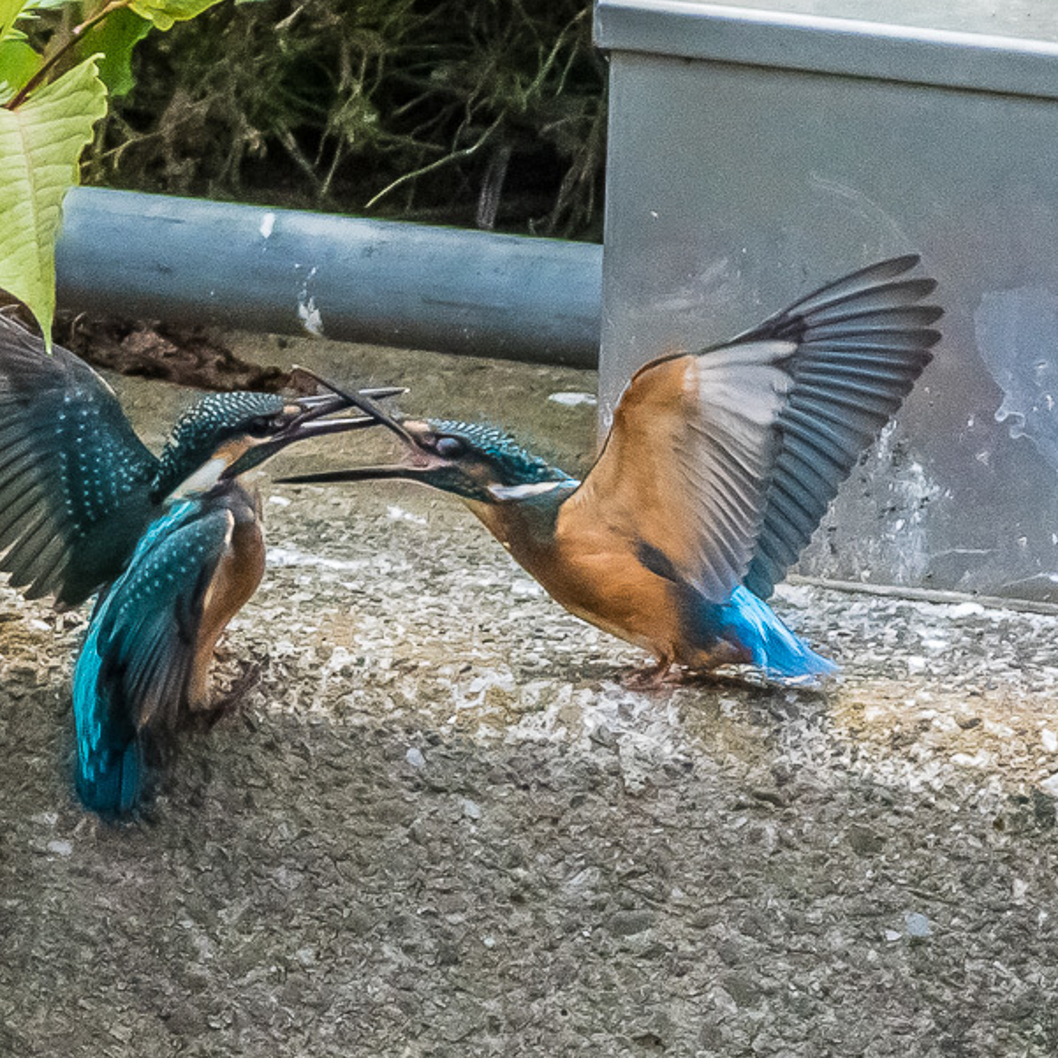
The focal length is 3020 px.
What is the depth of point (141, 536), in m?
0.873
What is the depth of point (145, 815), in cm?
93.0
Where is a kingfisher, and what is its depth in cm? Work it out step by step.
Pixel: (701, 474)
Opposite edges: (529, 571), (939, 338)
Span in pixels = √((939 − 529)² + (571 − 338)²) = 472 px
Real span ≈ 13.2 cm
Depth = focal length × real span ÷ span in pixels = 3020 × 13.2 ÷ 472 = 84.5 cm
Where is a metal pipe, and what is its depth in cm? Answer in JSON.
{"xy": [250, 271], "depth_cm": 101.4}
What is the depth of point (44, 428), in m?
0.878
